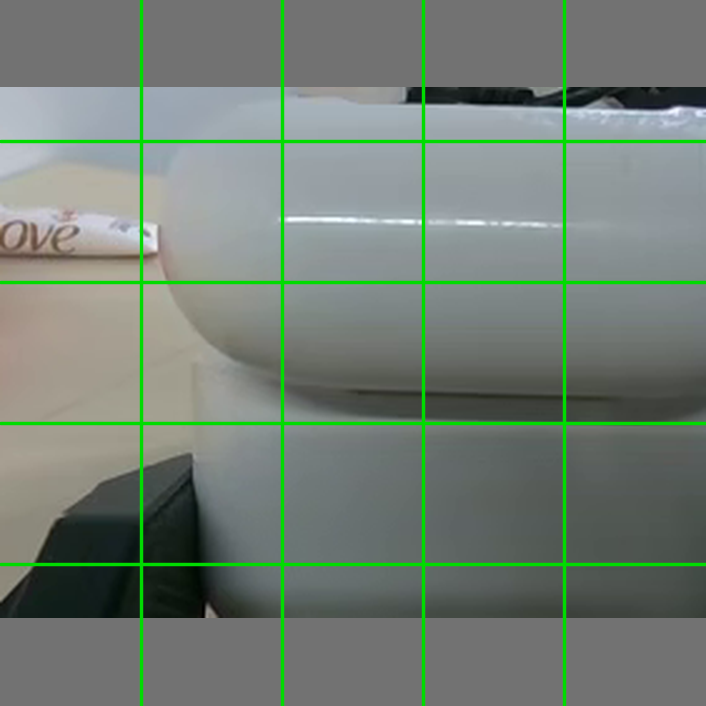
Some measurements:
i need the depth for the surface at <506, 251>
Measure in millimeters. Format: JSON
{"answer_mm": 73}
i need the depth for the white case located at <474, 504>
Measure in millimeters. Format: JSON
{"answer_mm": 80}
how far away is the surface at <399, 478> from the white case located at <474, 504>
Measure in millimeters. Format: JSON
{"answer_mm": 7}
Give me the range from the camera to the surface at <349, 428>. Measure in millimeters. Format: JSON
{"answer_mm": 80}
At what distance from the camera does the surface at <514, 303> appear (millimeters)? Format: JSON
{"answer_mm": 73}
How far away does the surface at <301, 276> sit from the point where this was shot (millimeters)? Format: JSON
{"answer_mm": 75}
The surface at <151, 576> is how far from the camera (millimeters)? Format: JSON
{"answer_mm": 75}
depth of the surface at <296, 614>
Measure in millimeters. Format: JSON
{"answer_mm": 83}
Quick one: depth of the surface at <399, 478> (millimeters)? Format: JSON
{"answer_mm": 80}
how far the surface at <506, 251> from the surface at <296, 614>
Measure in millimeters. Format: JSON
{"answer_mm": 35}
